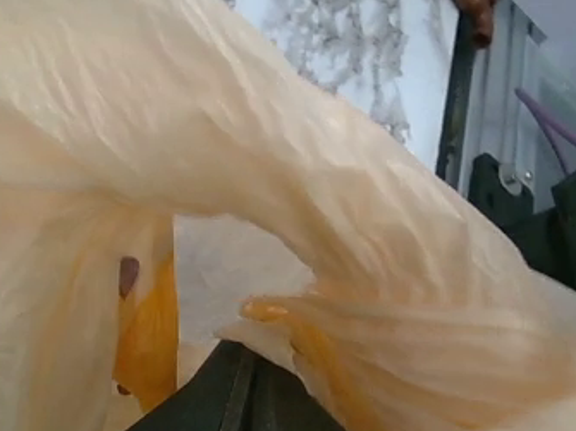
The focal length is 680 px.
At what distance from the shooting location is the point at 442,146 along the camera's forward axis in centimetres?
53.6

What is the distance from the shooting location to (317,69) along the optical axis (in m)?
0.47

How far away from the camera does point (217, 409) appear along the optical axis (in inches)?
3.74

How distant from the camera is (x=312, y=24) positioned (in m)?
0.48

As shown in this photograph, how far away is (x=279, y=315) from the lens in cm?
14.2

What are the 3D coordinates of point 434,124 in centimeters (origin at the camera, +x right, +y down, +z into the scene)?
(11.5, -7.1, 53.6)

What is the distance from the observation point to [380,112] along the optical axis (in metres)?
0.50

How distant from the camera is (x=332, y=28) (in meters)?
0.49

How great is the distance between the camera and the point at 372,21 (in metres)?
0.53

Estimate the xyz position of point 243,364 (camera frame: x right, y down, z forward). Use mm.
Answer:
(-8, 27, 118)

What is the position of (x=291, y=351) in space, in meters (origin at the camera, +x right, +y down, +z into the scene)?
(0.001, 0.027, 0.131)

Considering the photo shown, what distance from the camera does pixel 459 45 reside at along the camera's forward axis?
1.997 feet
